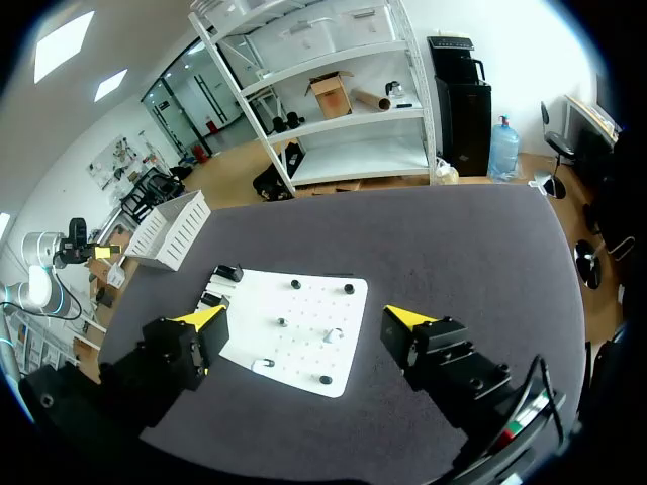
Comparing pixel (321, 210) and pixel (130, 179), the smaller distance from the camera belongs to pixel (321, 210).
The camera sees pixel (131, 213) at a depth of two hundred thirty-seven centimetres.
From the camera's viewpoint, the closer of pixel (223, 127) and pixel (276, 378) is pixel (276, 378).
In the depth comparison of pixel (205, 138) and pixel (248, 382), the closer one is pixel (248, 382).
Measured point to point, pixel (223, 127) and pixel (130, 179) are two hundred eighteen centimetres apart.
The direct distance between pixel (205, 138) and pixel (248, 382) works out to four hundred eighty-three centimetres.
